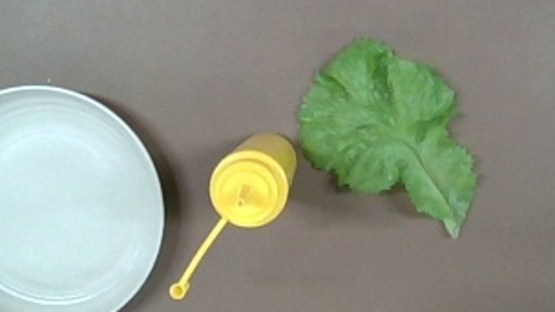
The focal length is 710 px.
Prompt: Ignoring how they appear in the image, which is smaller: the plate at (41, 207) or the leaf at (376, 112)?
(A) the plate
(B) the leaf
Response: B

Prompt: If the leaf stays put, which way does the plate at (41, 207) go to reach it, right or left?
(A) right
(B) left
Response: A

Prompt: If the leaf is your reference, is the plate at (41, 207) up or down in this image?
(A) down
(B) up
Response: A

